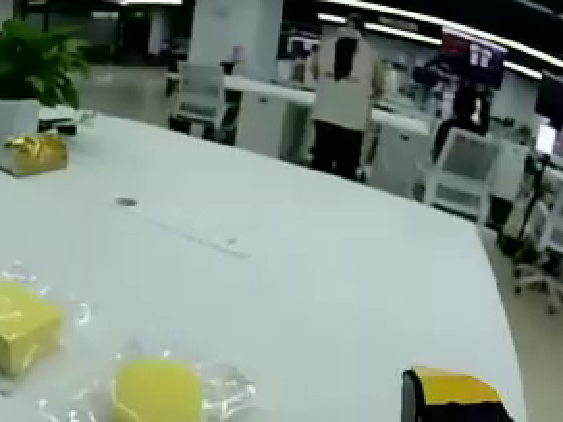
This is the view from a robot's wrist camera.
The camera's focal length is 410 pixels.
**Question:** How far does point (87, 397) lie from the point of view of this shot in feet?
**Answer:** 1.0

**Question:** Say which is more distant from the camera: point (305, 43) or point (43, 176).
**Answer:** point (305, 43)

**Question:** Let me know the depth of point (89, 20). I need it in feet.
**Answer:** 15.9

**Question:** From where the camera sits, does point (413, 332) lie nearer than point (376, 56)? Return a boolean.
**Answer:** true

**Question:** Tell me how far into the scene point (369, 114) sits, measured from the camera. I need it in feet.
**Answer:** 8.9

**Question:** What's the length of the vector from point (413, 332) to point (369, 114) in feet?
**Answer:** 7.8

